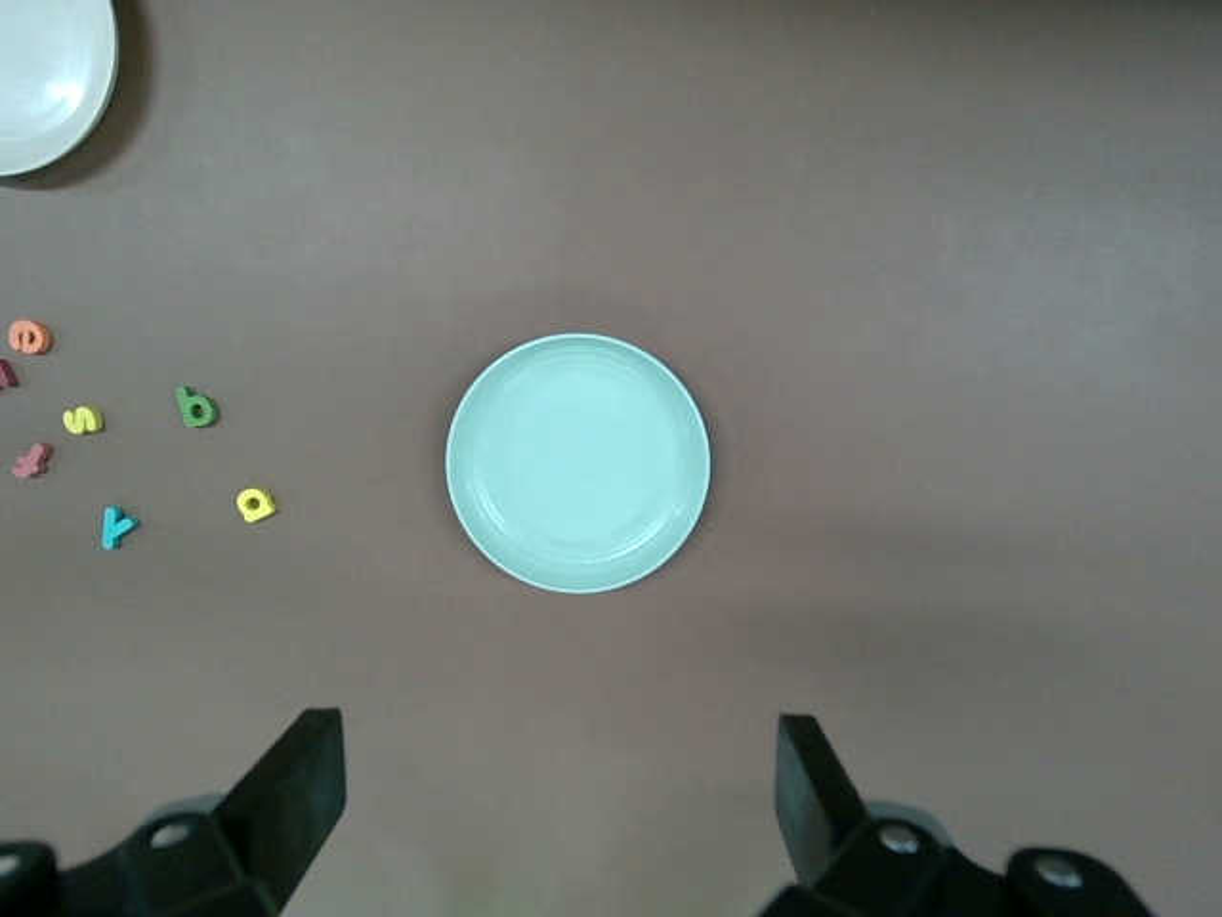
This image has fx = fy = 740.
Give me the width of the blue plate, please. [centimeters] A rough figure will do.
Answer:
roughly 20 cm
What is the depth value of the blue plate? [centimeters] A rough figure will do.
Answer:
roughly 58 cm
